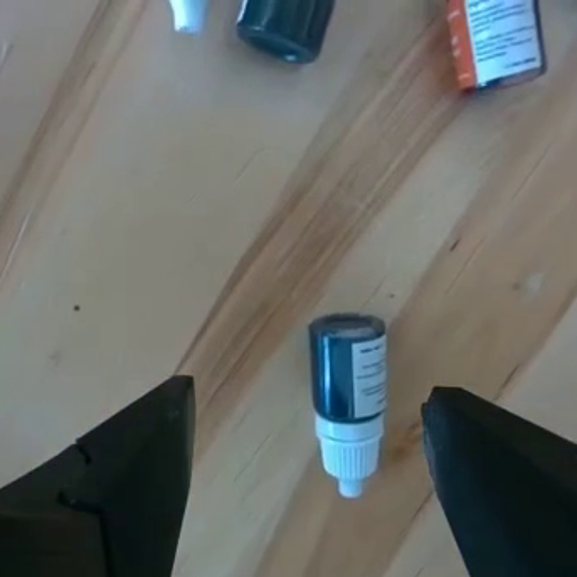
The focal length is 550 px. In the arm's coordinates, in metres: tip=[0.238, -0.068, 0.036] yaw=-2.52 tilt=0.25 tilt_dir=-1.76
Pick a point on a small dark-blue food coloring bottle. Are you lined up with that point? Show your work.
Small dark-blue food coloring bottle: at (349, 391)
Going straight down, the gripper lands at: (279, 356)
Offset right in the picture: about 0.014 m
Offset up in the picture: about -0.005 m
Picture right, in the arm's axes = (cos(yaw), sin(yaw)) = (cos(-2.52), sin(-2.52)) = (-0.813, -0.582)
Picture up, in the arm's axes = (-sin(yaw), cos(yaw)) = (0.582, -0.813)
Move = offset right * picture right + offset up * picture up = 0.014 * (-0.813, -0.582) + (-0.005) * (0.582, -0.813) = (-0.014, -0.004) m
Target = tip + move = (0.238, -0.068) + (-0.014, -0.004) = (0.224, -0.072) m
Distance to move = sqrt((-0.014)^2 + (-0.004)^2) = 0.015 m
Lined up (within 0.02 m)? 0.015 < 0.02, so yes
